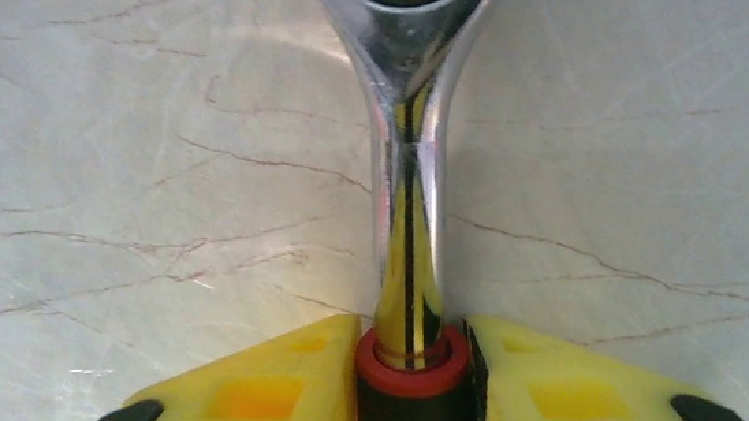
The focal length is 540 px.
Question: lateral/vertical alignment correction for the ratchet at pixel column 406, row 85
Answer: Left by 0.001 m, up by 0.048 m

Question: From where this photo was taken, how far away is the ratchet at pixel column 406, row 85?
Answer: 0.069 m

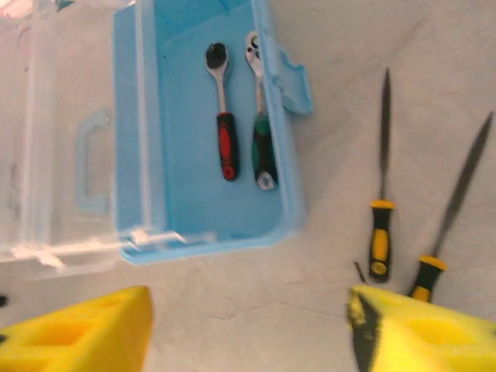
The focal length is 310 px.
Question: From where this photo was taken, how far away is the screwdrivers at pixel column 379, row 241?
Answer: 0.223 m

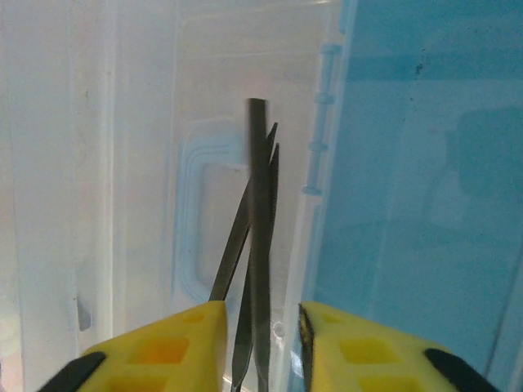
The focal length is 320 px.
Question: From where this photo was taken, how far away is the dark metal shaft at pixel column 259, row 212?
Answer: 0.104 m

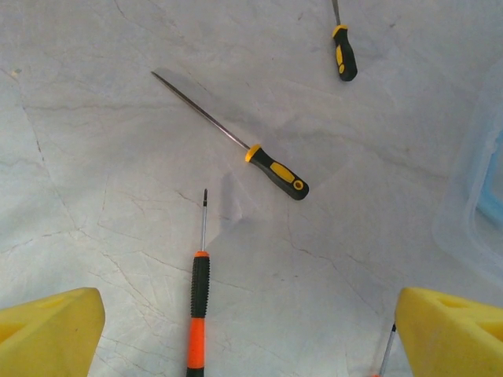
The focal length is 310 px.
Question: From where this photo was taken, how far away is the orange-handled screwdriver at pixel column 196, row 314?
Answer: 0.216 m

